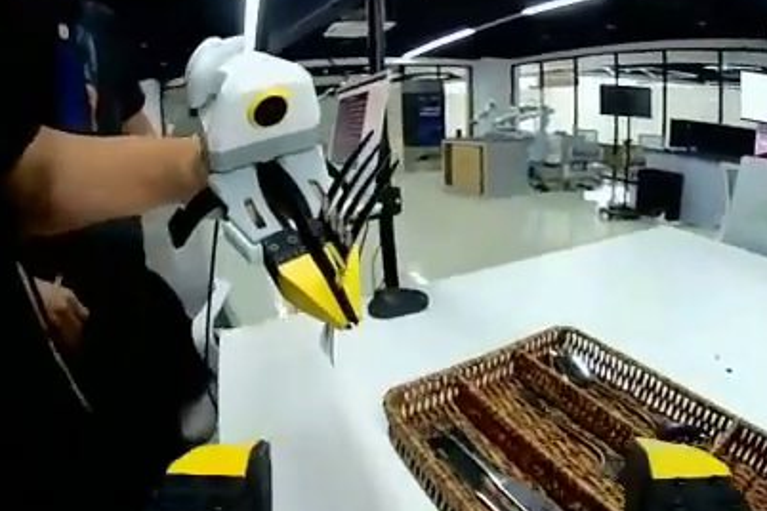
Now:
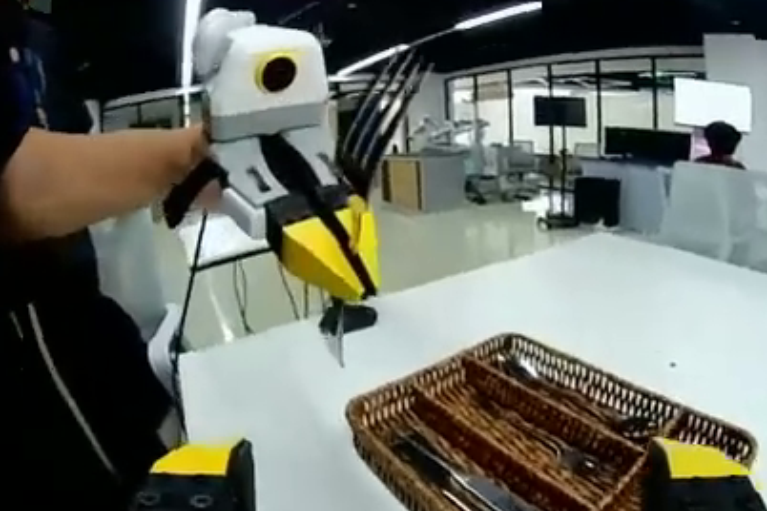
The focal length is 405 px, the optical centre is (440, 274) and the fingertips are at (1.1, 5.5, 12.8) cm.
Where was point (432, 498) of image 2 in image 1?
[462, 500]
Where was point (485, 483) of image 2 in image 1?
[522, 487]
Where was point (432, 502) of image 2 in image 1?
[462, 503]
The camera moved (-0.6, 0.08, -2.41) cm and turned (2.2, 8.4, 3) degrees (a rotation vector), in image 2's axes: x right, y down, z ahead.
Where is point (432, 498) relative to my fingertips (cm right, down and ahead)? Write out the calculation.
In image 1: (462, 500)
Lens distortion: noticeable, but triangulation still works here
Without the rotation = (462, 500) rotated by (-2.2, -8.4, -3) degrees = (415, 521)
Shift in y = 521 - 498 = 23 px
Pixels from centre = 521 - 274 = 247 px
Depth = (focal length × move down - pixels from centre × move ahead) / shift = (405 × 0.08 - 247 × (-2.41)) / 23 = (32.4 - (-595.27)) / 23 = 627.67 / 23 = 27.3 cm
Right of the camera ≈ -0.7 cm
Down from the camera ≈ 17.0 cm
From the fingertips = (right, down, depth) - fingertips = (-0.7, 17.0, 27.3) - (1.1, 5.5, 12.8) = (-1.8, 11.5, 14.5) cm
Between the fingers? no
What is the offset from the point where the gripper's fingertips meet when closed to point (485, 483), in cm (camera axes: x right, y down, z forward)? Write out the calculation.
In image 1: (522, 487)
Lens distortion: too large to triangulate
Depth by eye ≈ 33.9 cm
Right of the camera ≈ 4.2 cm
Down from the camera ≈ 19.5 cm
From the fingertips = (right, down, depth) - fingertips = (4.2, 19.5, 33.9) - (1.1, 5.5, 12.8) = (3.1, 14.0, 21.1) cm
Between the fingers? no
